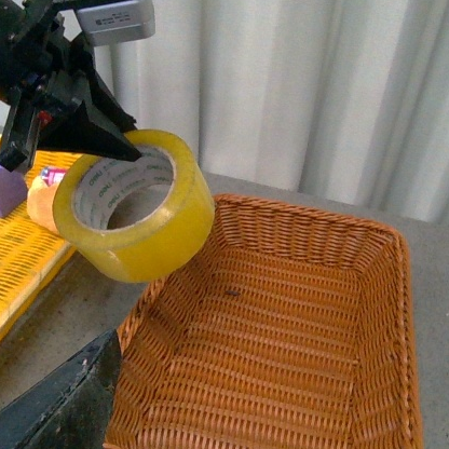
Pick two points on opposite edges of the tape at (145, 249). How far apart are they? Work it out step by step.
True size ~ 10.0 cm
Edges: (71, 242), (202, 175)
Size in the image = sqrt((202 - 71)**2 + (242 - 175)**2) = 147 px
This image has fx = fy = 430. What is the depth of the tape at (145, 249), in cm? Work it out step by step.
Distance from the camera = focal length * true size / size in the image = 430 * 10.0 / 147 = 29.3 cm
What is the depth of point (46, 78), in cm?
25.2
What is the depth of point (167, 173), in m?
0.346
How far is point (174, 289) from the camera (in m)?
0.411
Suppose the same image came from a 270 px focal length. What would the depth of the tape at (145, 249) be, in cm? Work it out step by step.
Distance from the camera = focal length * true size / size in the image = 270 * 10.0 / 147 = 18.4 cm
